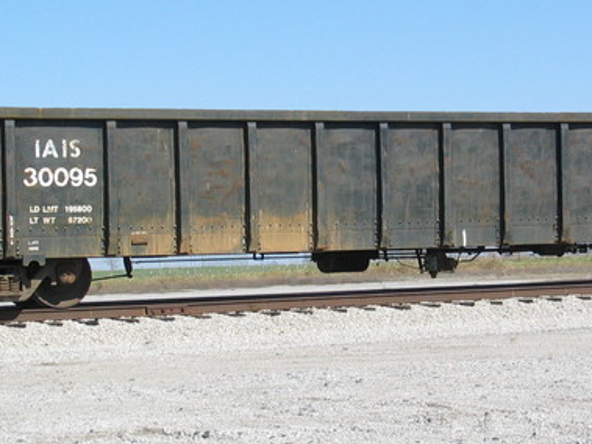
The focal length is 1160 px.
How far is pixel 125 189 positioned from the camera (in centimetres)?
1729

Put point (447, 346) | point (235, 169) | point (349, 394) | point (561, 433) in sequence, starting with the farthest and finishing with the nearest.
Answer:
point (235, 169)
point (447, 346)
point (349, 394)
point (561, 433)

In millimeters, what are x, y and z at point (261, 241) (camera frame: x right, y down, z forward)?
(-526, 303, 17995)

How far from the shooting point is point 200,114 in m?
17.6

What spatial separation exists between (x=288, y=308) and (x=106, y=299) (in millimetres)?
7950

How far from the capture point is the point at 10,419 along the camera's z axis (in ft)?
28.6

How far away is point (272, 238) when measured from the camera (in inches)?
710

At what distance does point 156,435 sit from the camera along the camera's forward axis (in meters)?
7.86

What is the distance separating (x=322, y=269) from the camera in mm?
19699

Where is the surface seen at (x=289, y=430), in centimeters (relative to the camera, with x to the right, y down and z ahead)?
(-4, 144, 799)

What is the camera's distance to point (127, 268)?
57.5 ft

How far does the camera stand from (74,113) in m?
17.1

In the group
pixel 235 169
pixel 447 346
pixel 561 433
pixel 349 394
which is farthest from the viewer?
pixel 235 169

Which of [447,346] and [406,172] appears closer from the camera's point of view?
[447,346]

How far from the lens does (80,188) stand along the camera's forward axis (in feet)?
56.1

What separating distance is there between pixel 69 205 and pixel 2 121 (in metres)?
1.51

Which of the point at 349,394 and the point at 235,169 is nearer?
the point at 349,394

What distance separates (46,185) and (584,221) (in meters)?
8.88

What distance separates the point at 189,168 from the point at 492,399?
9185 millimetres

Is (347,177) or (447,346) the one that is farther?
(347,177)

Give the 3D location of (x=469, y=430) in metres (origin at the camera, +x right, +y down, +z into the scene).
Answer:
(1.17, 1.41, 7.78)

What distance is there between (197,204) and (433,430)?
403 inches

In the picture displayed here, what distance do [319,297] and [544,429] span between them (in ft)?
34.1
